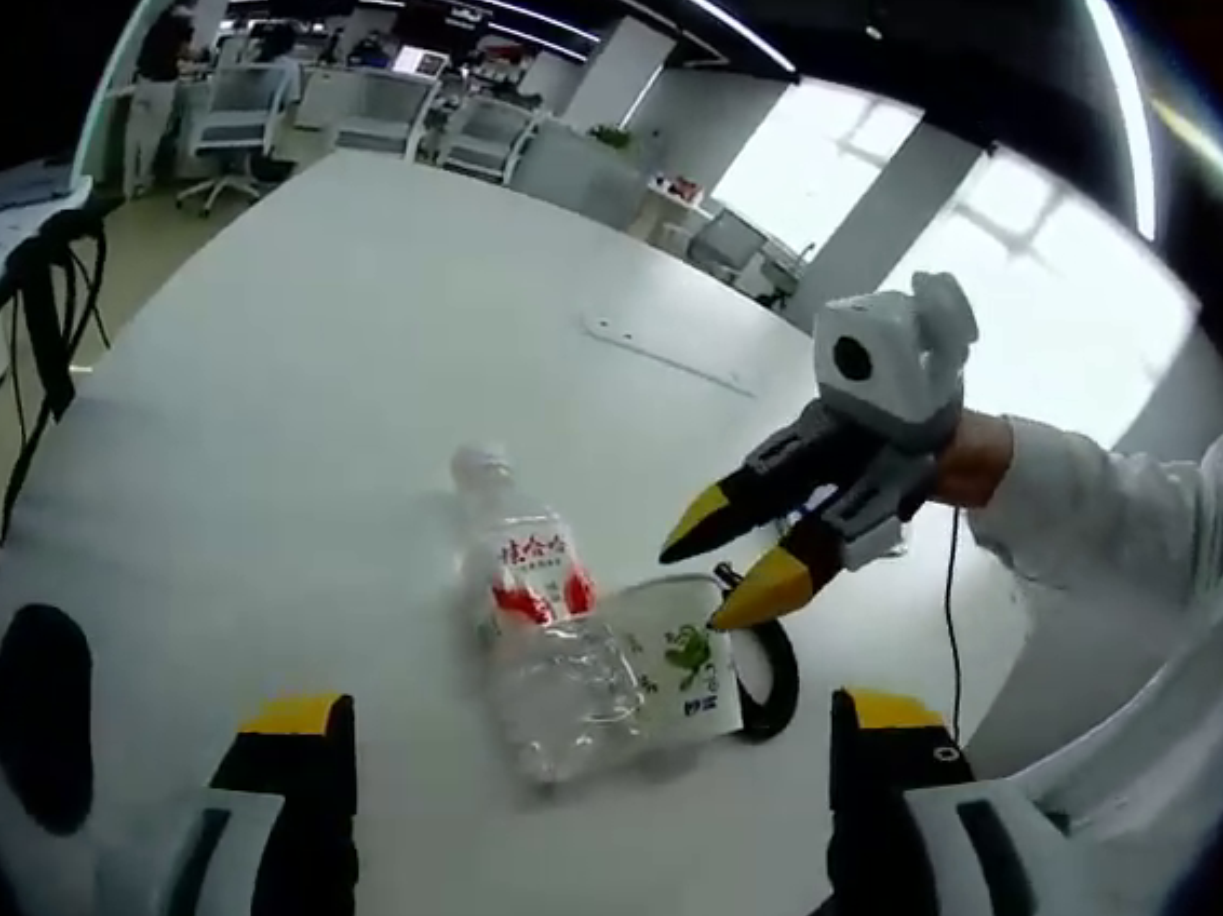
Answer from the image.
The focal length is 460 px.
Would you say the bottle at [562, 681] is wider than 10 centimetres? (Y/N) N
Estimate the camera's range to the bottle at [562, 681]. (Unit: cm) 18.0 centimetres
